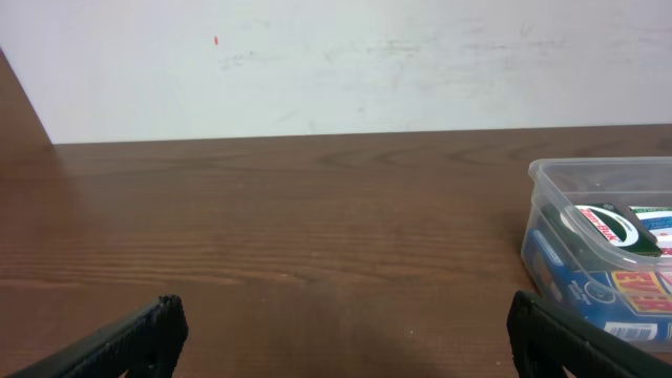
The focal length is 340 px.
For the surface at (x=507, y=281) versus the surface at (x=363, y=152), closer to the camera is the surface at (x=507, y=281).
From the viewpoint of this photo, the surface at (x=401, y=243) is 14.3 inches away.
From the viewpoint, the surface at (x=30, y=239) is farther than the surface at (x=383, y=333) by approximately 4.9 inches.
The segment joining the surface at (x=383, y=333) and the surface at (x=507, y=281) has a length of 5.0 inches.
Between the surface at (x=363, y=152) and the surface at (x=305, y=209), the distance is 6.7 inches.
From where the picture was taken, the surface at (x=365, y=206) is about 16.6 inches away.
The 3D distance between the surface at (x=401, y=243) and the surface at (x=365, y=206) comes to 3.0 inches.
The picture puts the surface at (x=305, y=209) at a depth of 16.6 inches.
